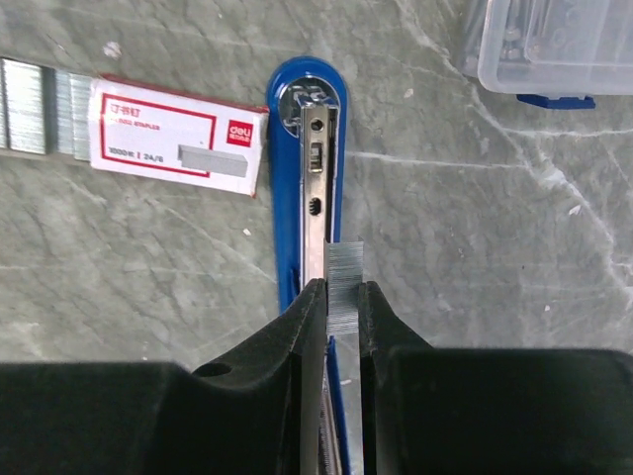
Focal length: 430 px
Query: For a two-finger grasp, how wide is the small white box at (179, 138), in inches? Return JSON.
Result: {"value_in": 1.5}
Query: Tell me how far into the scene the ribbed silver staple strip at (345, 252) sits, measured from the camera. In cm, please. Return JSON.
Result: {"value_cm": 14.7}
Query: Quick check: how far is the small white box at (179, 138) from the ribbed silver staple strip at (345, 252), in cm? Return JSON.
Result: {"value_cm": 8.8}
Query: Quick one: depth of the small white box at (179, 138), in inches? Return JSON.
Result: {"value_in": 6.9}
